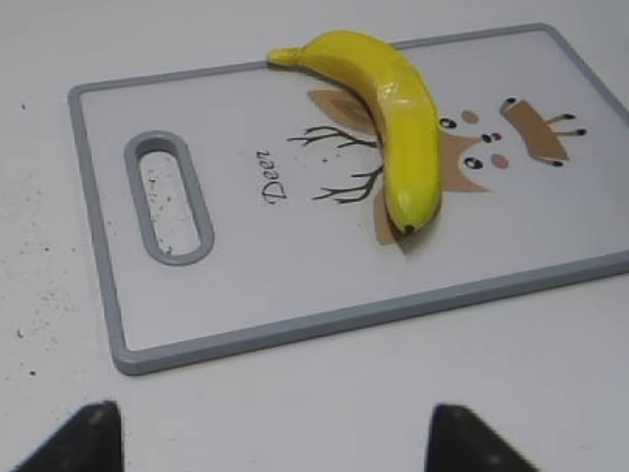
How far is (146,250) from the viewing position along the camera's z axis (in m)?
0.432

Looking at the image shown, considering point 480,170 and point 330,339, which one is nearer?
point 330,339

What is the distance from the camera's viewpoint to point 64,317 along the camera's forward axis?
15.78 inches

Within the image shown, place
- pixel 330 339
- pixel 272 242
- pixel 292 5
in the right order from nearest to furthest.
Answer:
pixel 330 339 → pixel 272 242 → pixel 292 5

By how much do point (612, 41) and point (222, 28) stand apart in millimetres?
297

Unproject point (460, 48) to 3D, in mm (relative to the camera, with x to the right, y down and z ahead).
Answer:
(108, -139, 582)

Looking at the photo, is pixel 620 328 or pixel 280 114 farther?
pixel 280 114

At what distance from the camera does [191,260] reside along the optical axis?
429 mm

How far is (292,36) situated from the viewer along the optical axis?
580 millimetres

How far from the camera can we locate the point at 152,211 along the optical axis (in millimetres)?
453

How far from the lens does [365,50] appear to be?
0.514 meters

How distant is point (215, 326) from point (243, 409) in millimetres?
48

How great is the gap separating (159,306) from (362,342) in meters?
0.112

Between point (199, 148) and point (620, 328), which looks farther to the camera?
point (199, 148)

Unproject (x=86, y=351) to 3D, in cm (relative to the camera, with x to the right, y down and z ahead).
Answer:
(-11.9, 6.0, 38.9)

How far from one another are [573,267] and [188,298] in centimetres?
22.0

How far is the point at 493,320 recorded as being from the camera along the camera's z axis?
429 mm

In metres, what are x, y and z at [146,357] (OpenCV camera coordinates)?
(-0.085, 0.062, 0.381)

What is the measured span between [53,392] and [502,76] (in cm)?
38.0

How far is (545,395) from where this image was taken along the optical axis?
15.78 inches

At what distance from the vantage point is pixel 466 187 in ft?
1.602

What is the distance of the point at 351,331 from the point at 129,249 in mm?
135

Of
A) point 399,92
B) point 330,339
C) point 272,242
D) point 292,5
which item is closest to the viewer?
point 330,339
